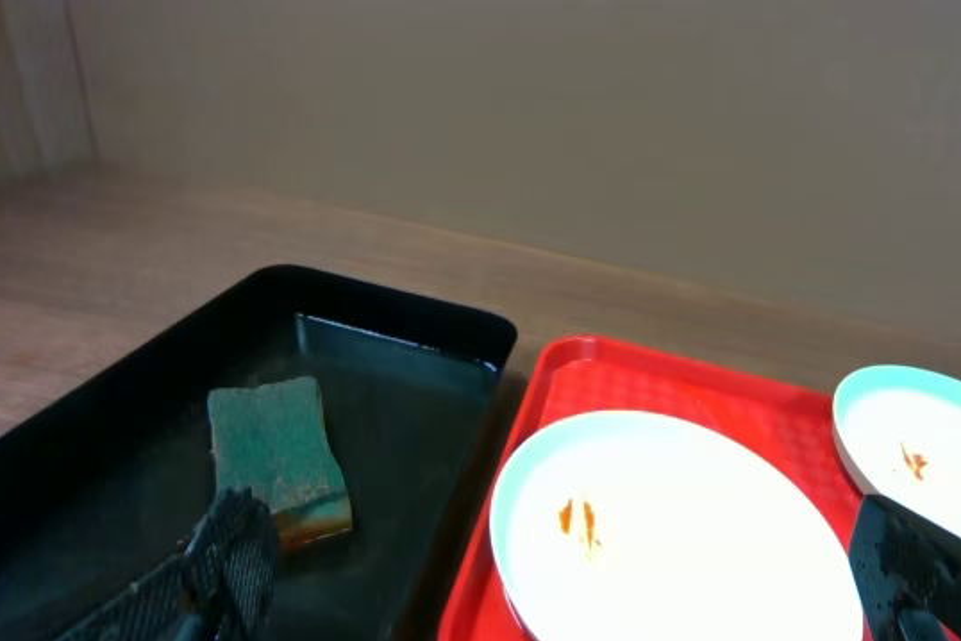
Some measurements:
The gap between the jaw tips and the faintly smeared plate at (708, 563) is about 0.238 m.
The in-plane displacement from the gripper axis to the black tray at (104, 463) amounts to 0.225 m left and 0.114 m down.
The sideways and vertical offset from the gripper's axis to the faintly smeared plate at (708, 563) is 0.075 m right and 0.173 m down.
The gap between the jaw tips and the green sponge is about 0.223 m.
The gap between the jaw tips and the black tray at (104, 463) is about 0.294 m.
